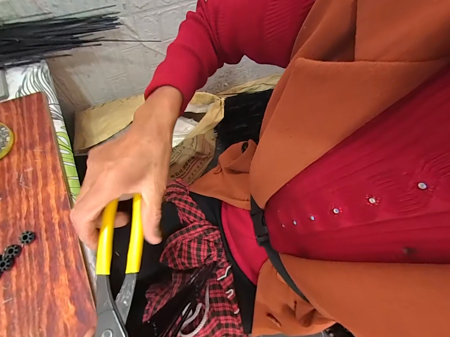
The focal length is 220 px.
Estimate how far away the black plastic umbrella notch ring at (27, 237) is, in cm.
34.2
